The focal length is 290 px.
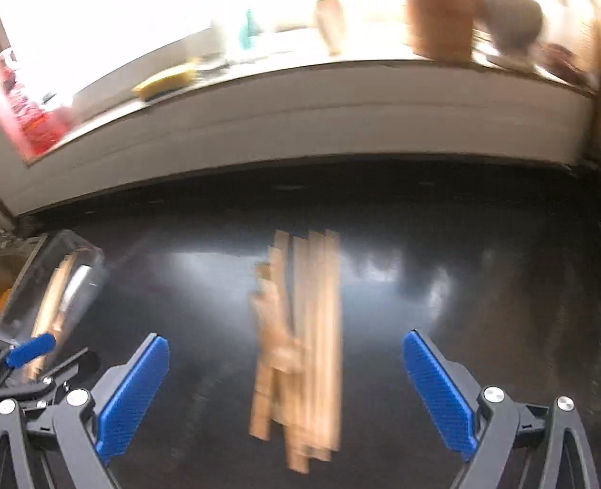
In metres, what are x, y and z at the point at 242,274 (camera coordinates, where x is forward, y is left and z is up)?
(0.331, 0.067, -0.034)

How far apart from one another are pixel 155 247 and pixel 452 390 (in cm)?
41.7

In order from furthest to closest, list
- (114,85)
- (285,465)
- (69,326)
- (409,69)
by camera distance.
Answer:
(114,85) → (69,326) → (409,69) → (285,465)

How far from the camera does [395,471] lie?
0.170m

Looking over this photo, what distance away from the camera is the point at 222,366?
0.260m

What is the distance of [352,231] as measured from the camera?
1.126ft

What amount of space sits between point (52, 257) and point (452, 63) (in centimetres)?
70.6

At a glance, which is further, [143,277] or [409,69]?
[143,277]

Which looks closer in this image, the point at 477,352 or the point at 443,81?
the point at 477,352

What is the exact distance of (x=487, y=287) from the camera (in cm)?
25.9

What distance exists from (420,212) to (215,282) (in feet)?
0.869

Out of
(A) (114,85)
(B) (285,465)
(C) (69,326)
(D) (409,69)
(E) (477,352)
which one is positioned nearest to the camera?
(B) (285,465)

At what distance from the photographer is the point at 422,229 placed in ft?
1.069

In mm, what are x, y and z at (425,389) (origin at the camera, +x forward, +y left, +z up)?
(90, -46, -52)

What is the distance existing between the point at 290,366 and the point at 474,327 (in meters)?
0.177

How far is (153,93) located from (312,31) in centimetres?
24.7

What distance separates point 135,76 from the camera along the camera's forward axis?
391mm

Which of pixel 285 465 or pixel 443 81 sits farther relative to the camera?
pixel 443 81

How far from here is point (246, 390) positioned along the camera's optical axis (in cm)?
24.1

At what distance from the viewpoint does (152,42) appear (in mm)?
353

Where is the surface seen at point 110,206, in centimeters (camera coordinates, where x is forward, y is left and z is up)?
(50.9, 39.1, 8.1)

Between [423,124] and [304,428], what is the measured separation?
36.8 cm

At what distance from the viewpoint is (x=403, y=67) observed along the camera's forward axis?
0.932 ft
